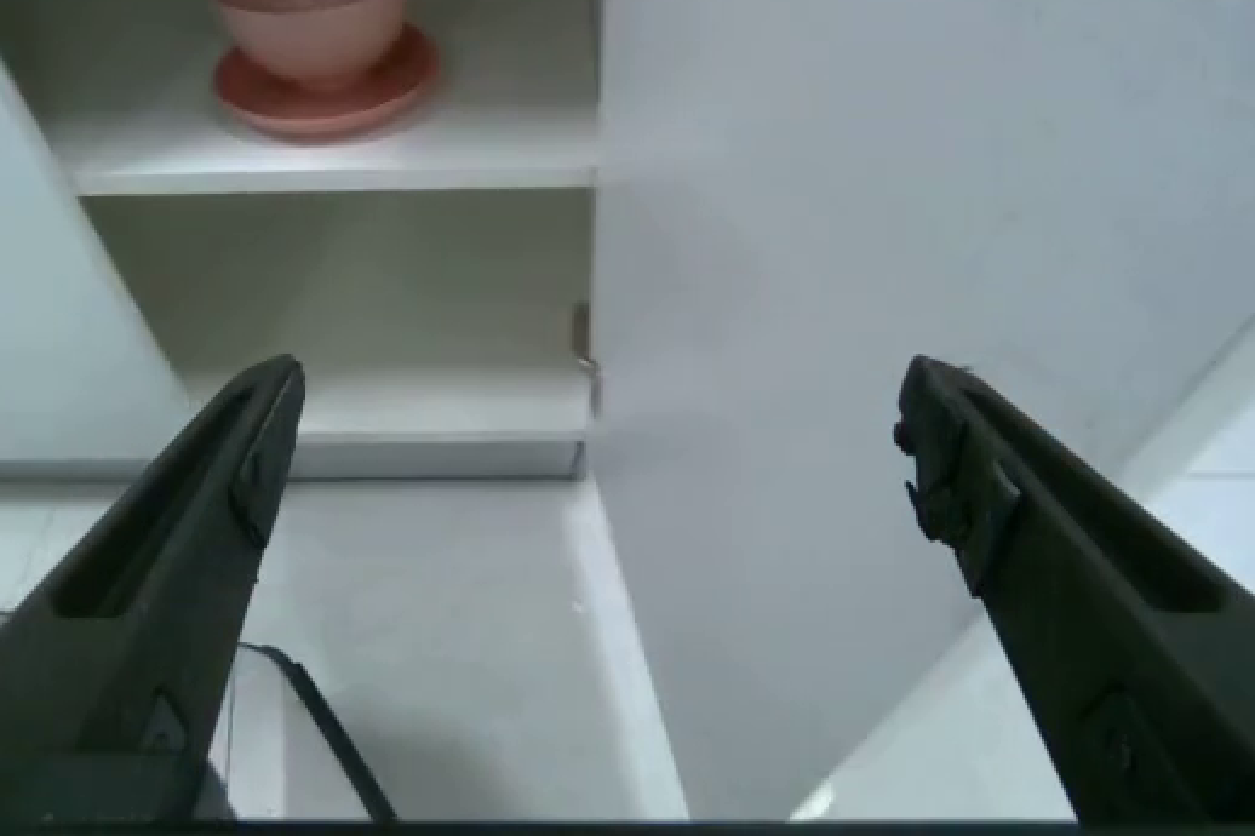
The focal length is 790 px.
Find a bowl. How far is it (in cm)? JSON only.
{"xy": [311, 13], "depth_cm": 51.9}
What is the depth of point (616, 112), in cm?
48.0
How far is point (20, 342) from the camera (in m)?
0.655
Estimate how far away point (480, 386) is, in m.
0.748
